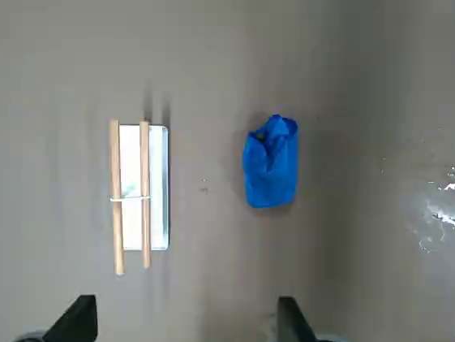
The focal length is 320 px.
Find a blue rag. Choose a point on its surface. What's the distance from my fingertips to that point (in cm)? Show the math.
Where the fingertips would meet: pixel (189, 301), depth: about 15.6 cm
Blue rag: pixel (270, 156), depth: about 57.0 cm
Ahead = object depth - fingertip depth = 57.0 - 15.6 = 41.4 cm
Right of the fingertips: about 12.5 cm
Down from the fingertips: about -12.9 cm
Distance = sqrt(ahead^2 + right^2 + down^2) = sqrt(41.4^2 + 12.5^2 + (-12.9)^2) = 45.1 cm
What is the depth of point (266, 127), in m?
0.574
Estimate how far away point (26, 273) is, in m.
0.633
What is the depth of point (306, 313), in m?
0.661
